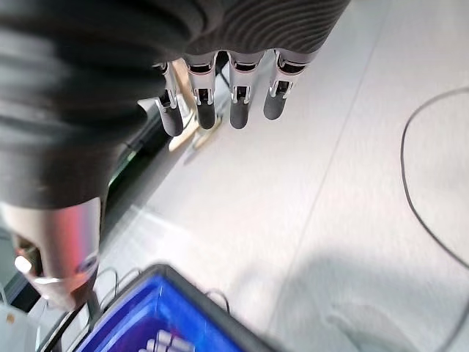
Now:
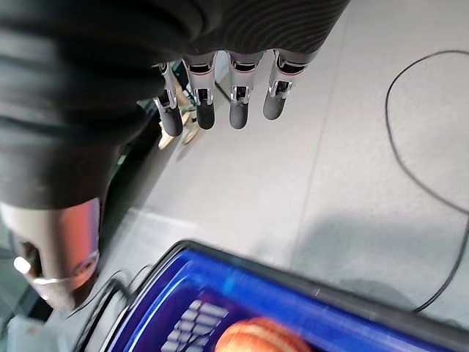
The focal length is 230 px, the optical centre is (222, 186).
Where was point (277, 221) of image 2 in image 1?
[272, 244]
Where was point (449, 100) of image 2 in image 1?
out of view
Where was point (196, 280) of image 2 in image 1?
[163, 312]
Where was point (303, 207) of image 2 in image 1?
[301, 234]
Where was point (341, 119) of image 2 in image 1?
[354, 147]
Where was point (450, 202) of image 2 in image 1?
[459, 256]
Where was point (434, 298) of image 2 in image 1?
out of view
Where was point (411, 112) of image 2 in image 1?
[429, 150]
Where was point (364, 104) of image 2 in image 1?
[380, 135]
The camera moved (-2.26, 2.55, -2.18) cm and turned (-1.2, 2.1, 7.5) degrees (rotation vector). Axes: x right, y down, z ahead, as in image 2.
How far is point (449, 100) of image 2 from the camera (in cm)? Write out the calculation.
Match in image 1: out of view, so can't triangulate
Estimated depth ≈ 46.8 cm
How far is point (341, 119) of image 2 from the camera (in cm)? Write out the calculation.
Match in image 1: (354, 147)
Lens distortion: small
Without the rotation = (354, 147) rotated by (1.2, -2.1, -7.5) degrees = (337, 127)
Parallax in y = 127 - 119 = 8 px, too small to triangulate
Estimated depth ≈ 61.7 cm
